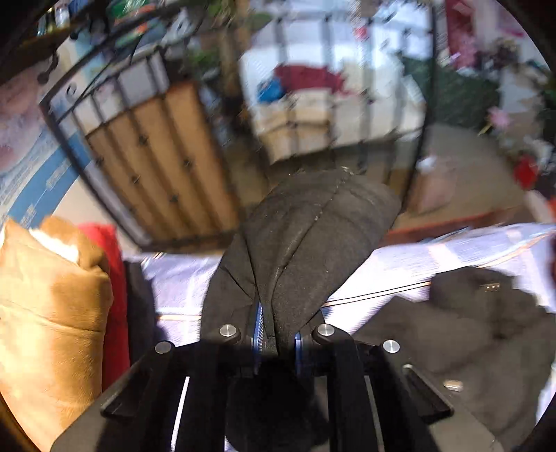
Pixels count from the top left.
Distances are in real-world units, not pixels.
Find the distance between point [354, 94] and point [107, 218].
1577 millimeters
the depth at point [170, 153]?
580 millimeters
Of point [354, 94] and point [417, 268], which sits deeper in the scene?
Point [354, 94]
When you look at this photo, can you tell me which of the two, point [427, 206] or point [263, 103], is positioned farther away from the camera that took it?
Point [263, 103]
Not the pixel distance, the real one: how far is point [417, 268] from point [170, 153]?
711 millimeters
